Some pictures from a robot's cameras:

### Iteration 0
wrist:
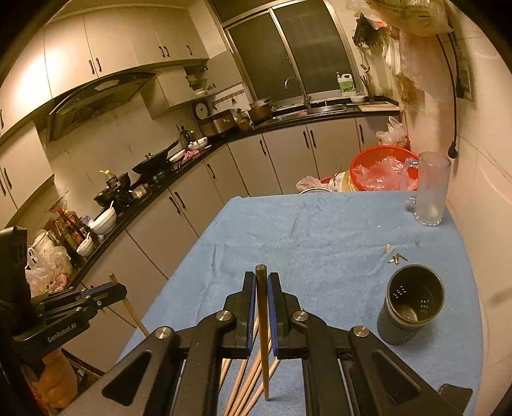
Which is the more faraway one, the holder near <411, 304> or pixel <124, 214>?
pixel <124, 214>
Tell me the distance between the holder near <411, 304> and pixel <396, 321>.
9.4 centimeters
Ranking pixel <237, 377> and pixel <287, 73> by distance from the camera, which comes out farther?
pixel <287, 73>

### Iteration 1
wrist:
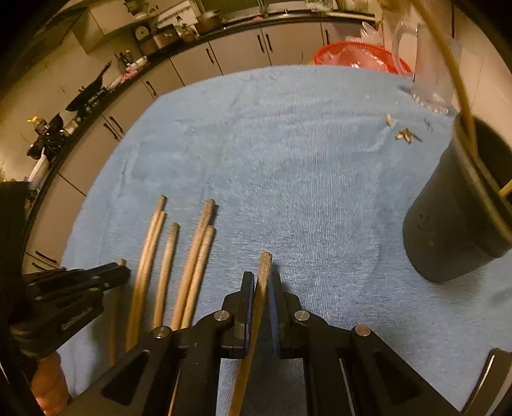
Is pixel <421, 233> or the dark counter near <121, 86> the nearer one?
pixel <421, 233>

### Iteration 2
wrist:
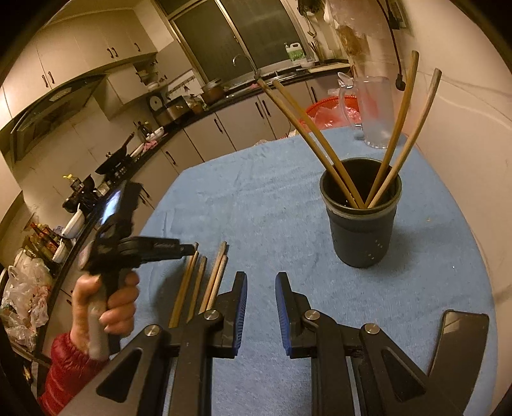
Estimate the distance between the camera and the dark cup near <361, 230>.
15.3 centimeters

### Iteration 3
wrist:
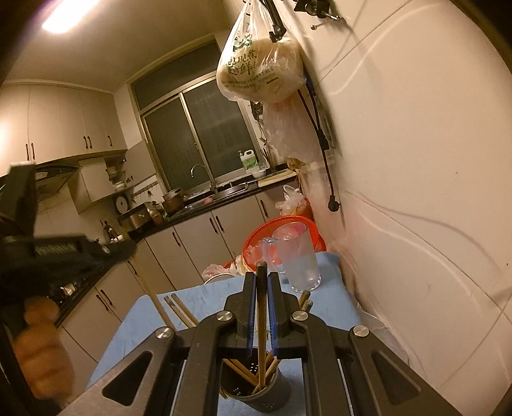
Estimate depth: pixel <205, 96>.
168.3 centimeters
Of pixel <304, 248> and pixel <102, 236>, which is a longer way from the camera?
pixel <102, 236>
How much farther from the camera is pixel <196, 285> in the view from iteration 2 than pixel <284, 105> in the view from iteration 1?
4.9 centimeters
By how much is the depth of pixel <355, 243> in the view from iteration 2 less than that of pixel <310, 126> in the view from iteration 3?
33.0 centimeters
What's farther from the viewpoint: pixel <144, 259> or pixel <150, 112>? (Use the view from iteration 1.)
pixel <150, 112>
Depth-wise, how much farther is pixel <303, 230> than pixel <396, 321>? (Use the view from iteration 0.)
29.7 centimeters
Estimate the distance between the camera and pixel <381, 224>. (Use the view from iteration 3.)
34.3 centimeters
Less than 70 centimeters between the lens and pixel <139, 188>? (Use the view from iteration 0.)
no
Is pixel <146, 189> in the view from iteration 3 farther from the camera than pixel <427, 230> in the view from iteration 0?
yes
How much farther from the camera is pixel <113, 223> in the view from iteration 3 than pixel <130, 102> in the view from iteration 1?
91.5 centimeters
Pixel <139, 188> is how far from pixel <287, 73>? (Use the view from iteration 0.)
167.6 centimeters
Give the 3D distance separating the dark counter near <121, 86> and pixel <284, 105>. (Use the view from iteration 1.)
113.6 centimeters
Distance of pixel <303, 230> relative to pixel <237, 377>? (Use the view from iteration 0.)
34.0 centimeters
